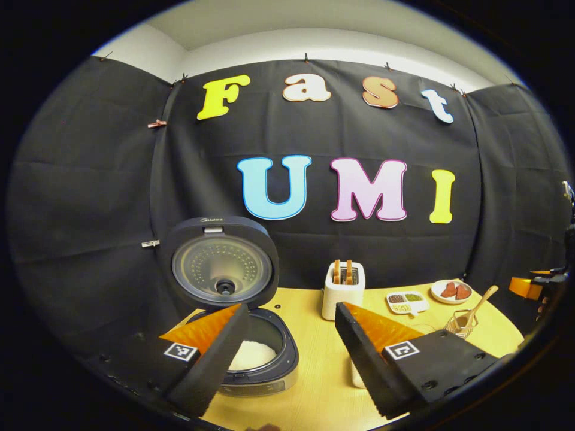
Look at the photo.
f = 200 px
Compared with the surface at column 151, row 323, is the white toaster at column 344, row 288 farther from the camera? no
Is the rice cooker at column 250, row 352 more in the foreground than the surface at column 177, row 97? yes
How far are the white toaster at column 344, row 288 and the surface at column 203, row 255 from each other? 39.0 centimetres
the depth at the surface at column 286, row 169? 79.3 centimetres
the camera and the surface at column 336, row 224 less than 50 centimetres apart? no
